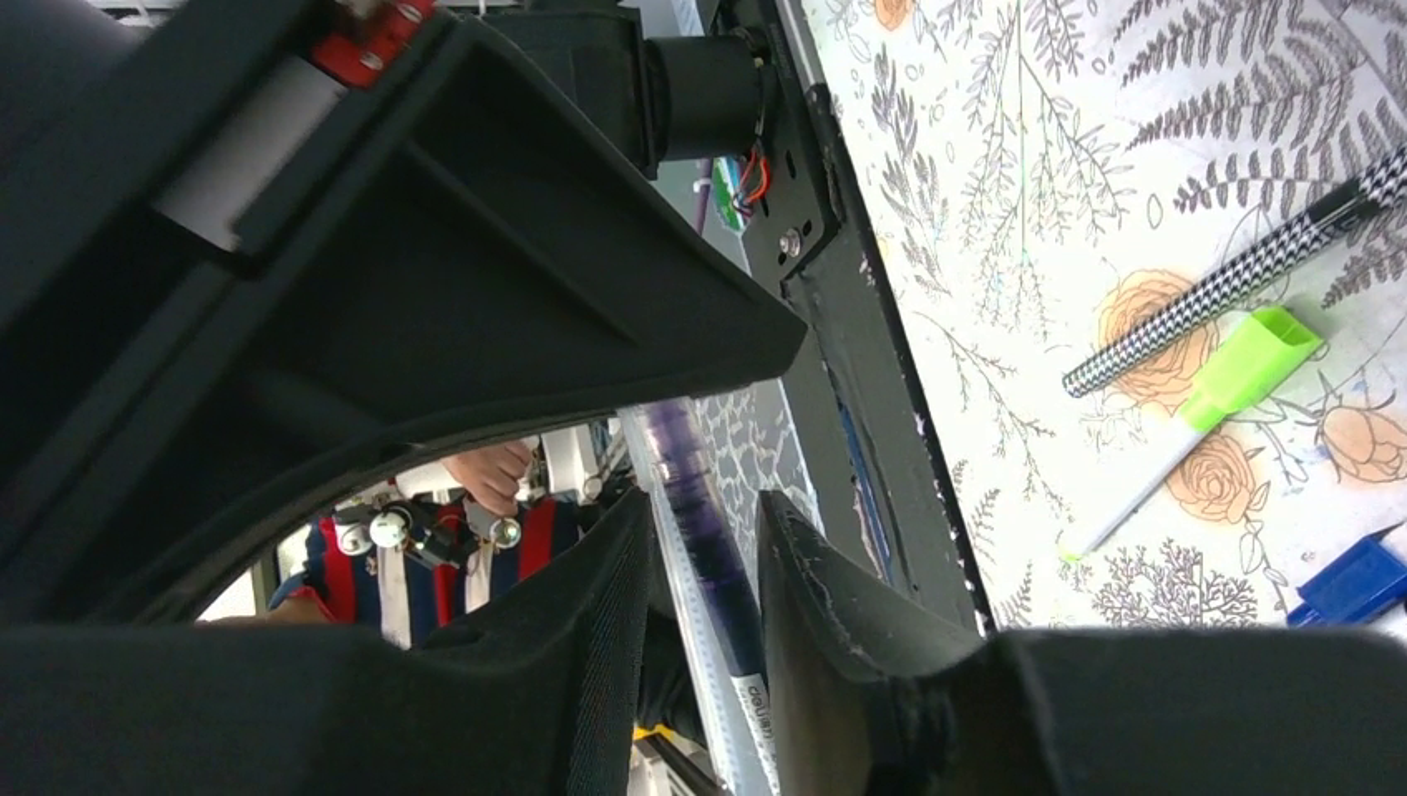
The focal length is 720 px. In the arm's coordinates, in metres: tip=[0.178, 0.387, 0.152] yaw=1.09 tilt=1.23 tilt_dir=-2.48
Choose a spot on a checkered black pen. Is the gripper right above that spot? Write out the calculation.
Checkered black pen: at (1374, 189)
Where the gripper would land: (1203, 383)
Gap right in the picture ≈ 0.027 m
Gap up in the picture ≈ 0.057 m
Picture right, in the arm's axes = (cos(yaw), sin(yaw)) = (cos(1.09), sin(1.09)) = (0.462, 0.887)
Picture up, in the arm's axes = (-sin(yaw), cos(yaw)) = (-0.887, 0.462)
Move = gap right × picture right + gap up × picture up = 0.027 × (0.462, 0.887) + 0.057 × (-0.887, 0.462) = (-0.038, 0.050) m
Target = tip + move = (0.178, 0.387) + (-0.038, 0.050) = (0.140, 0.437) m
Length of the move = √((-0.038)² + 0.050²) = 0.063 m
Lined up (within 0.02 m)? 0.063 ≥ 0.02, so no
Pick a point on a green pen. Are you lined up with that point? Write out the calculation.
Green pen: at (1273, 340)
Where the gripper would land: (1203, 383)
Gap right in the picture ≈ 0.020 m
Gap up in the picture ≈ 0.022 m
Picture right, in the arm's axes = (cos(yaw), sin(yaw)) = (cos(1.09), sin(1.09)) = (0.462, 0.887)
Picture up, in the arm's axes = (-sin(yaw), cos(yaw)) = (-0.887, 0.462)
Move = gap right × picture right + gap up × picture up = 0.020 × (0.462, 0.887) + 0.022 × (-0.887, 0.462) = (-0.010, 0.028) m
Target = tip + move = (0.178, 0.387) + (-0.010, 0.028) = (0.168, 0.415) m
Length of the move = √((-0.010)² + 0.028²) = 0.030 m
Lined up (within 0.02 m)? 0.030 ≥ 0.02, so no
